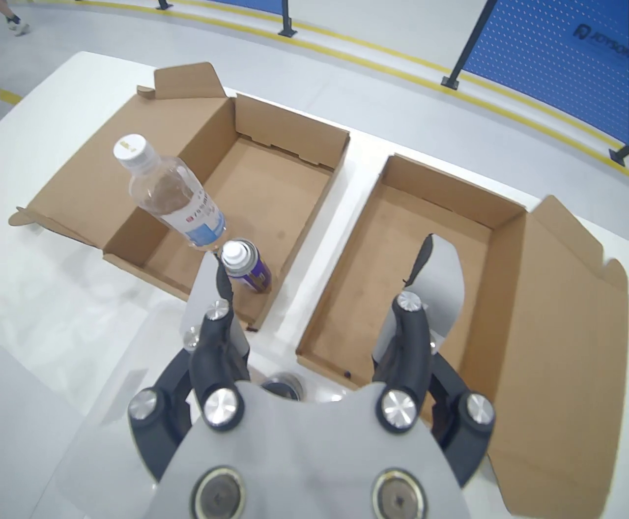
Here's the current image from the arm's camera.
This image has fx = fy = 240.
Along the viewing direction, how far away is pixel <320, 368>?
roughly 9.4 in
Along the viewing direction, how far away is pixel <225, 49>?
roughly 76.3 in
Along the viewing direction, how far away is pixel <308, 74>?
roughly 71.5 in
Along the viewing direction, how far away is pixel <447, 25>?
roughly 61.0 in
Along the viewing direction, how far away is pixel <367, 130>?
roughly 62.6 in
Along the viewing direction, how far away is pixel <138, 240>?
roughly 12.7 in
